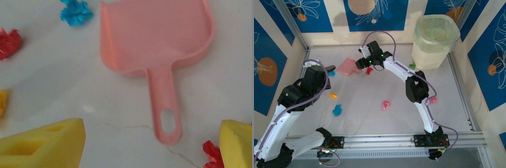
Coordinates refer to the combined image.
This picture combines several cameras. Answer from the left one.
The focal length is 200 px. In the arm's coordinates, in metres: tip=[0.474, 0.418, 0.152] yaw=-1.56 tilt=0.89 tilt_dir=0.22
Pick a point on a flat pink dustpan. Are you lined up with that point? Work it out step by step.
Flat pink dustpan: pixel (155, 30)
Going straight down, the gripper lands at: (176, 133)
Offset right in the image: about -0.028 m
Offset up in the image: about 0.127 m
Image right, in the arm's axes = (cos(yaw), sin(yaw)) = (cos(-1.56), sin(-1.56)) = (0.011, -1.000)
Image up, in the arm's axes = (-sin(yaw), cos(yaw)) = (1.000, 0.011)
Move = offset right * image right + offset up * image up = -0.028 * (0.011, -1.000) + 0.127 * (1.000, 0.011) = (0.127, 0.029) m
Target = tip + move = (0.474, 0.418) + (0.127, 0.029) = (0.601, 0.447) m
Distance to move = sqrt(0.127^2 + 0.029^2) = 0.130 m
Lined up (within 0.02 m)? 0.130 >= 0.02, so no
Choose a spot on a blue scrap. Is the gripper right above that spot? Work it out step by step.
Blue scrap: pixel (74, 11)
Going straight down, the gripper lands at: (176, 133)
Offset right in the image: about -0.144 m
Offset up in the image: about 0.167 m
Image right, in the arm's axes = (cos(yaw), sin(yaw)) = (cos(-1.56), sin(-1.56)) = (0.011, -1.000)
Image up, in the arm's axes = (-sin(yaw), cos(yaw)) = (1.000, 0.011)
Move = offset right * image right + offset up * image up = -0.144 * (0.011, -1.000) + 0.167 * (1.000, 0.011) = (0.165, 0.146) m
Target = tip + move = (0.474, 0.418) + (0.165, 0.146) = (0.639, 0.564) m
Distance to move = sqrt(0.165^2 + 0.146^2) = 0.220 m
Lined up (within 0.02 m)? 0.220 >= 0.02, so no
